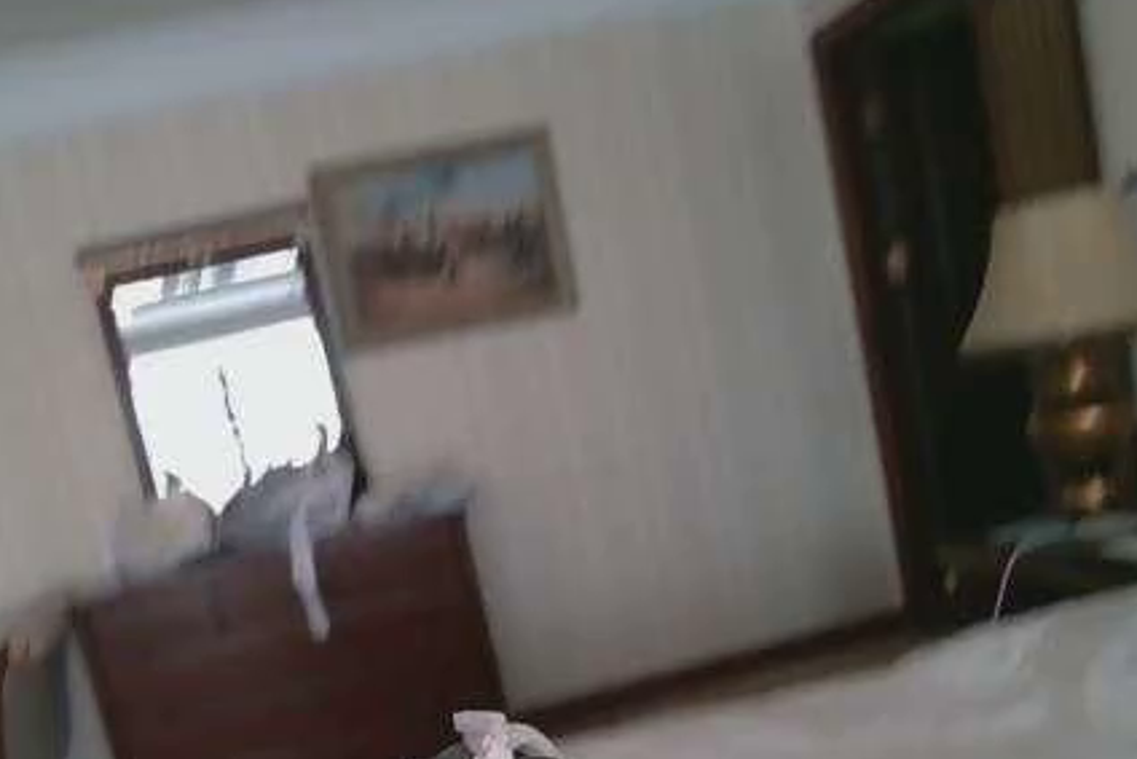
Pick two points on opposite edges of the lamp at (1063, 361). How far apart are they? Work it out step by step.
True span ≈ 67.8 cm
Opposite edges: (1046, 479), (1090, 190)
Apparent span = √((1090 - 1046)² + (479 - 190)²) = 292 px
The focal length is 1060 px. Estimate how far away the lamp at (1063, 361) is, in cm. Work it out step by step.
Depth = focal length · true span / apparent span = 1060 · 67.8 / 292 = 246.1 cm
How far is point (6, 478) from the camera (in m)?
3.432
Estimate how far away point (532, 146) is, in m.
3.533
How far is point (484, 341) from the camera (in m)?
3.588
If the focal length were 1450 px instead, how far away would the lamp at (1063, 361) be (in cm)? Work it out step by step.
Depth = focal length · true span / apparent span = 1450 · 67.8 / 292 = 336.7 cm
